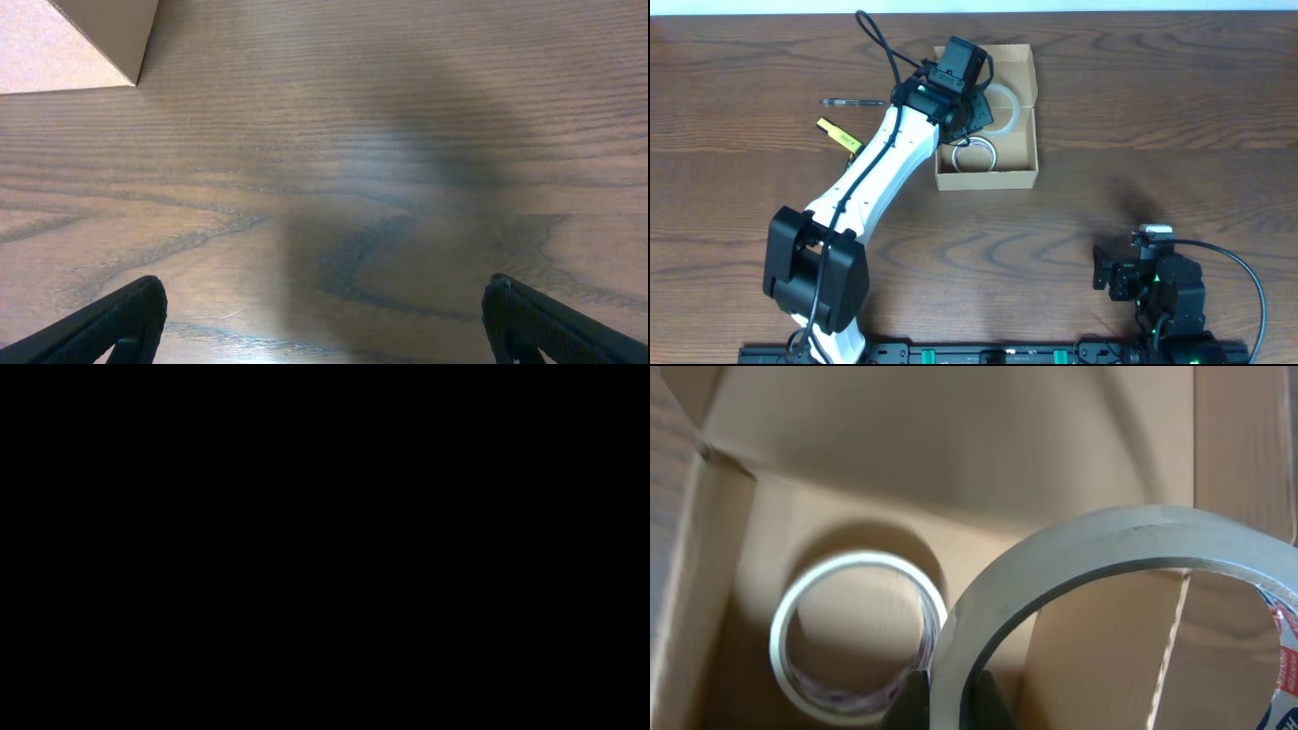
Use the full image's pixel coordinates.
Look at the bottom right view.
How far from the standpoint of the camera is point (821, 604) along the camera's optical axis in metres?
0.219

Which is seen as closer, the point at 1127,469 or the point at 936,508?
the point at 936,508

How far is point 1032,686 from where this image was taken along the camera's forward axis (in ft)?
0.864

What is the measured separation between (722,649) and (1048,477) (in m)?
0.213

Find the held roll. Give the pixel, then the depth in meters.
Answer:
(1094, 548), 0.079 meters

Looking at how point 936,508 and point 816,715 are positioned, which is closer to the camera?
point 816,715

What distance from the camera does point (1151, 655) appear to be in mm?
190

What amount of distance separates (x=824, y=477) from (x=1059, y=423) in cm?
15.0

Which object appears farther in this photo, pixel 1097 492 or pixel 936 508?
pixel 1097 492

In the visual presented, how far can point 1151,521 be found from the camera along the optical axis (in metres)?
0.080

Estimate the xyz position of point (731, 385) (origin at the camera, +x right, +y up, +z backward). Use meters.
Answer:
(-0.118, 0.079, -0.190)

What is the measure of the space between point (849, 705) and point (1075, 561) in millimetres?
185

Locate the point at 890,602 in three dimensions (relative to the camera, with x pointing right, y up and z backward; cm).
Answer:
(-4.8, -3.1, -23.4)

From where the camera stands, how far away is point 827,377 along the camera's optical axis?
0.207 meters

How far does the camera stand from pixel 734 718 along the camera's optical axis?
0.206 m

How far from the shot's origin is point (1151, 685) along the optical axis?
7.36 inches

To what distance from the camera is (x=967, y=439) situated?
0.242m

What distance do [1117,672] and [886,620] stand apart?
0.126 m

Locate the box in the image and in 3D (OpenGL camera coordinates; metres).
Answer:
(691, 610), at (-0.133, -0.030, -0.183)
